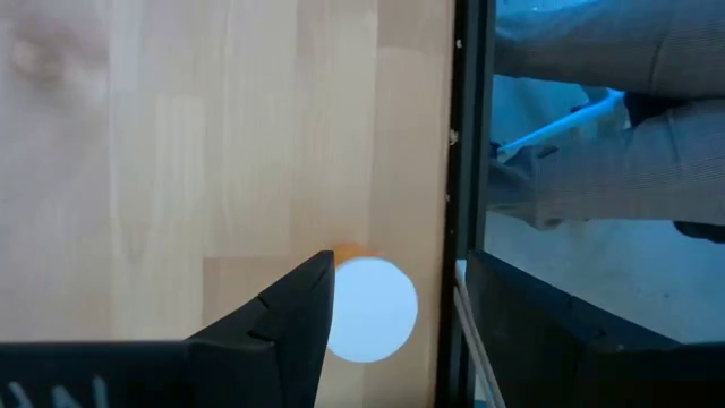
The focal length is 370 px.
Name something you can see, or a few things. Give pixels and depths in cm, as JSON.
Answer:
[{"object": "orange bottle", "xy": [368, 308], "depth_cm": 15.3}]

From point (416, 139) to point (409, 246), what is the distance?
6.5 centimetres

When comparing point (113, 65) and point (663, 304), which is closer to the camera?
point (113, 65)

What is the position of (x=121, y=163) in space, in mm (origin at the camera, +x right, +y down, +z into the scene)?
(-128, -23, 191)

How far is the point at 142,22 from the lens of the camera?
0.189 m

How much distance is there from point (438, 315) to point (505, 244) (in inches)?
36.74

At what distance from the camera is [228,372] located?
4.4cm

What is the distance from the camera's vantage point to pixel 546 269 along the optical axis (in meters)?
1.131

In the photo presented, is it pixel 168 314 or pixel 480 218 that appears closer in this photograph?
pixel 168 314

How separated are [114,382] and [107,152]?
7.66 inches

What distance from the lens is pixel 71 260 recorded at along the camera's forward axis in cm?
18.8

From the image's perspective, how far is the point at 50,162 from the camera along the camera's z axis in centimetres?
18.4

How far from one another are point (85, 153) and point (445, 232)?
206mm

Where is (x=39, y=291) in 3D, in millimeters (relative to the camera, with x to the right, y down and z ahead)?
(-167, 43, 185)

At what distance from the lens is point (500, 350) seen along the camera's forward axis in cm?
8.3

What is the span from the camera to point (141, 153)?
19.2 centimetres

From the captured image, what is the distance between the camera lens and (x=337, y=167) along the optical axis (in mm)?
214

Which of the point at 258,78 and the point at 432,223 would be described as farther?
the point at 432,223
